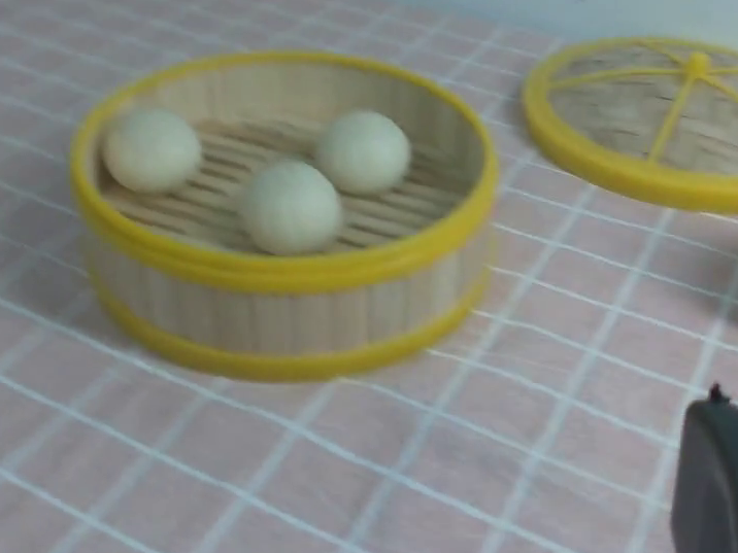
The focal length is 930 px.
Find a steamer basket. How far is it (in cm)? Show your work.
Position in the image: (252, 315)
Endpoints: (82, 216), (488, 216)
Apparent size = 488 - 82 = 406 px
Actual size ~ 19.6 cm
Depth = focal length * actual size / apparent size = 930 * 19.6 / 406 = 44.9 cm
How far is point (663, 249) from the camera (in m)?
0.55
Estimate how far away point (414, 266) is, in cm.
43.3
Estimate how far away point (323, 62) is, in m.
0.57
